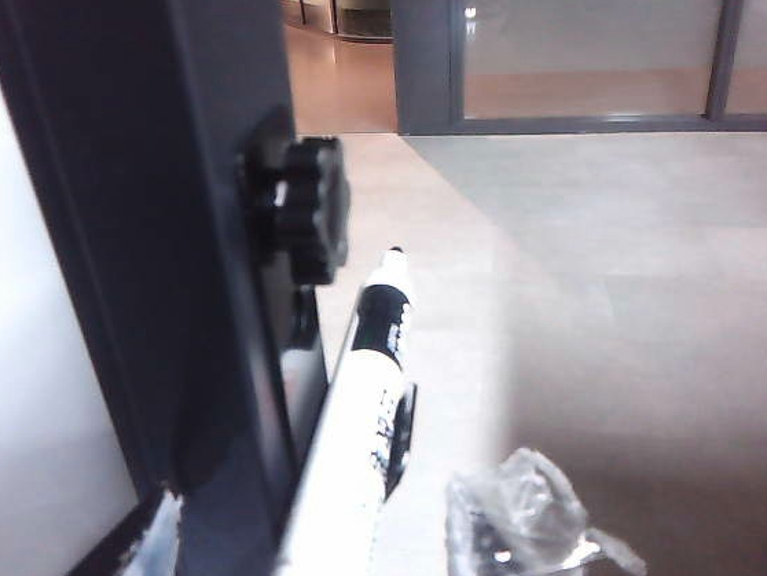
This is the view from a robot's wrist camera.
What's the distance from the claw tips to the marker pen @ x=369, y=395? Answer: 26 mm
